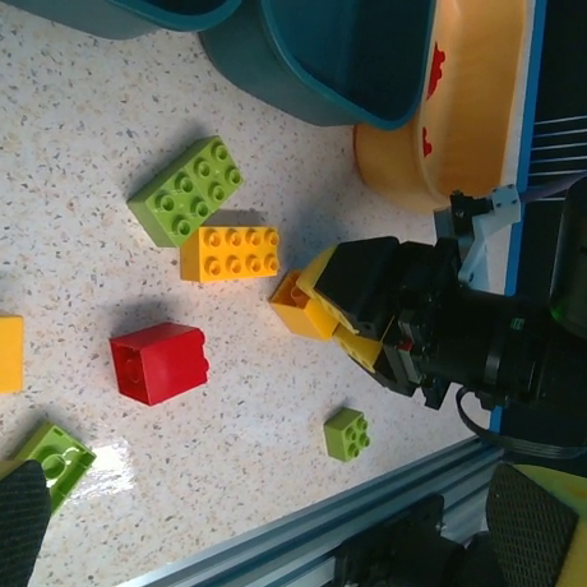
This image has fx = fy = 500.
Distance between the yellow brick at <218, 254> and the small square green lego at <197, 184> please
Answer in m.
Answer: 0.042m
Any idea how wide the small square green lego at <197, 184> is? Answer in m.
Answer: 0.033m
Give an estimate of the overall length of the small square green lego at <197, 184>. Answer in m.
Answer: 0.065m
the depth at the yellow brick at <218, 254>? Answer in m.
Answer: 0.289m
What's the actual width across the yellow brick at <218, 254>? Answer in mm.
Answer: 30mm
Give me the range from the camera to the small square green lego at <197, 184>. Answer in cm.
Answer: 27.3cm
